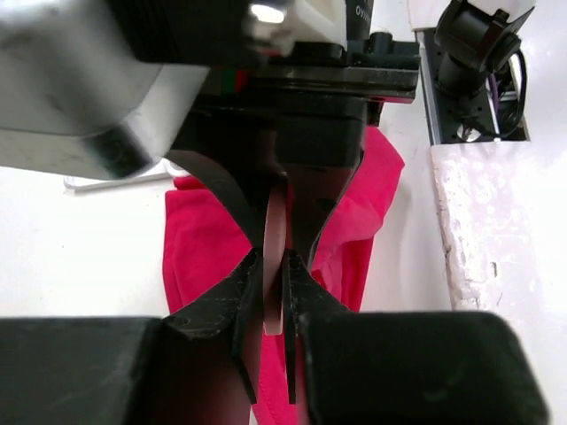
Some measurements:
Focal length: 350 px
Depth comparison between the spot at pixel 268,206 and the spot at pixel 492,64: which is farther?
The spot at pixel 492,64

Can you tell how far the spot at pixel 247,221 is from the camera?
15 cm

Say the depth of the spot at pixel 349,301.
42 cm

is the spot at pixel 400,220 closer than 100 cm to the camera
Yes

